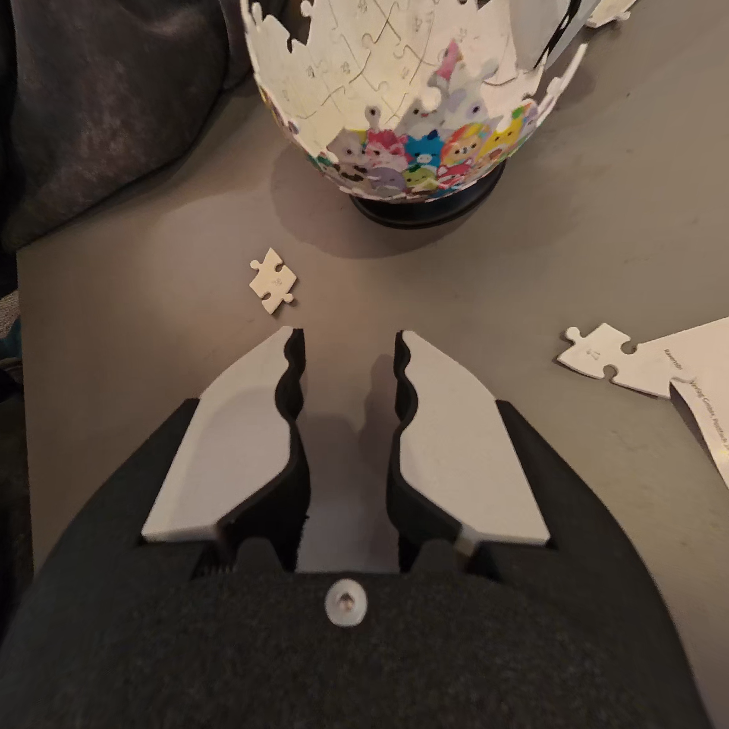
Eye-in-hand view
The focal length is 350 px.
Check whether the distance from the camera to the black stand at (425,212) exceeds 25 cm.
No
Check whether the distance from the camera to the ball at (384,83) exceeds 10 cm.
Yes
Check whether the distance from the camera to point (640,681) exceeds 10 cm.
No
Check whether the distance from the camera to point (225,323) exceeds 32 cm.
No
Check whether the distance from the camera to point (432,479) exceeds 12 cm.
No
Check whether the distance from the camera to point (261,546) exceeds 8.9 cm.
No
